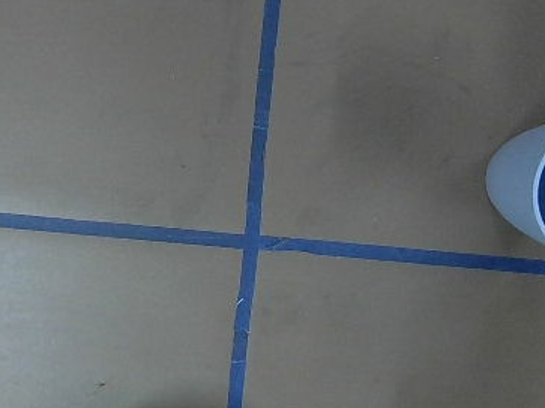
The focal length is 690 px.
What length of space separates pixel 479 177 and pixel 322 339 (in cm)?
15.2

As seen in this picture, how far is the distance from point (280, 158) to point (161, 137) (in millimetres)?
80

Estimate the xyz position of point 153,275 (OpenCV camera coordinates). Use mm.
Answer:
(-81, 49, 467)

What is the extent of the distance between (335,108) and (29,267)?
0.760 feet

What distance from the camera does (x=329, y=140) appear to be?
0.46 meters

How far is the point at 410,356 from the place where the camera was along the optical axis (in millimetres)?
483

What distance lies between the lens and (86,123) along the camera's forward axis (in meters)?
0.45

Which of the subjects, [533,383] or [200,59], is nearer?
[200,59]

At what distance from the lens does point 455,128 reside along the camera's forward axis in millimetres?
468

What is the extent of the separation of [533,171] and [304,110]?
151 millimetres

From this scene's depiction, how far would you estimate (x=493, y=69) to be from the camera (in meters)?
0.47

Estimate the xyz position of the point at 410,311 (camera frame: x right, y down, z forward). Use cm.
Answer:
(9.5, 7.4, 48.0)

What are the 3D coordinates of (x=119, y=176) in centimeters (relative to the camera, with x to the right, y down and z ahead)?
(-10.2, -1.9, 45.9)

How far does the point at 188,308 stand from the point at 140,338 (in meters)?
0.04

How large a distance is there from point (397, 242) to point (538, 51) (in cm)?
15.4

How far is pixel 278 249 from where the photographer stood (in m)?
0.47

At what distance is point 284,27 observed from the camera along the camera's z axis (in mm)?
455

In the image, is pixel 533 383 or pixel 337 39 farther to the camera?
pixel 533 383

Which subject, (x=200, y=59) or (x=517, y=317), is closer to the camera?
(x=200, y=59)

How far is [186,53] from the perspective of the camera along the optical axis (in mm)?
453

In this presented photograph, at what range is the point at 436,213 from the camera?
1.553 ft
